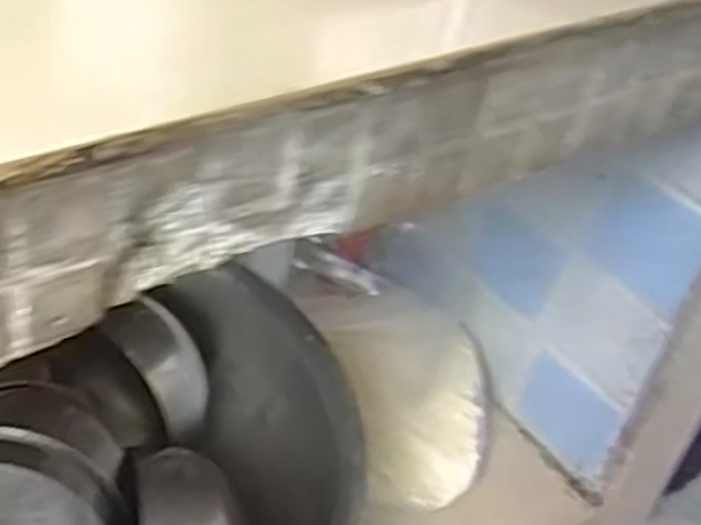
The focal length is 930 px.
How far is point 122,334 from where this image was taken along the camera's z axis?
507mm

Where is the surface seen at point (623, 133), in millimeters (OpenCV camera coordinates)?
(106, -52, 384)

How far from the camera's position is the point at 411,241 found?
0.694m

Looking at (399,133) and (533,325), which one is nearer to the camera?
(399,133)

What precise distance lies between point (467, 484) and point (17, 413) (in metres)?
0.291

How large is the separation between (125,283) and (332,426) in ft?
0.884

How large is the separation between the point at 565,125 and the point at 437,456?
1.054 ft

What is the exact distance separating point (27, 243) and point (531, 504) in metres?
0.496

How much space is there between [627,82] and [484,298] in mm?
319

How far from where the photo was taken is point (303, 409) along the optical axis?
0.538 m

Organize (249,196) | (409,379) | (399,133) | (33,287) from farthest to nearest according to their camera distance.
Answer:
1. (409,379)
2. (399,133)
3. (249,196)
4. (33,287)

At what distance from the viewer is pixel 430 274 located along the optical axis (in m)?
0.690

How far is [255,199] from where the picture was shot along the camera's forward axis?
26.4 centimetres

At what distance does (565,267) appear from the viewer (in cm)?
60.6

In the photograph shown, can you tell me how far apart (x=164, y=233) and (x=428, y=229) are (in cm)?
43.3

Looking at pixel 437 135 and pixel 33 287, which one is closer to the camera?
pixel 33 287

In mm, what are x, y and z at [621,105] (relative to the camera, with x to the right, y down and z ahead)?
(102, -61, 370)

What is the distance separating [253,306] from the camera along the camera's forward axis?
559 millimetres

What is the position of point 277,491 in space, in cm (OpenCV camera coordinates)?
(-4.2, 12.5, 53.4)

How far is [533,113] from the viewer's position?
0.333m

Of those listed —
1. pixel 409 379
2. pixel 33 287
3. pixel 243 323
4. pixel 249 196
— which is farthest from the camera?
pixel 409 379

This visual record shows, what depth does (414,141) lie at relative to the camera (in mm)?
297

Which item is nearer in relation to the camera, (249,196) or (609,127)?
(249,196)
